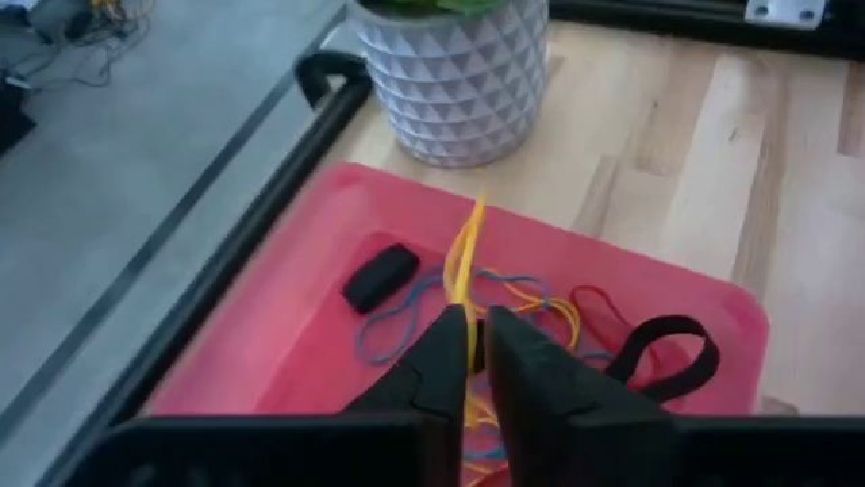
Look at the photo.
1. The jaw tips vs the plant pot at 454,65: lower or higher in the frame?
The jaw tips are lower in the frame.
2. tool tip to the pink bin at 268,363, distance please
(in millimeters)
The separation between the fingertips and the pink bin at 268,363 measures 226 millimeters.
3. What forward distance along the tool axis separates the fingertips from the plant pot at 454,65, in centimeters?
The forward offset of the plant pot at 454,65 from the gripper's fingertips along the approach axis is 18.0 centimeters.
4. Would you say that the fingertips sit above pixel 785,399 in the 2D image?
Yes.
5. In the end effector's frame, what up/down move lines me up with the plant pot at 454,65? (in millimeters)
The gripper's vertical error to the plant pot at 454,65, expressed in its own frame, is 69 millimeters up.
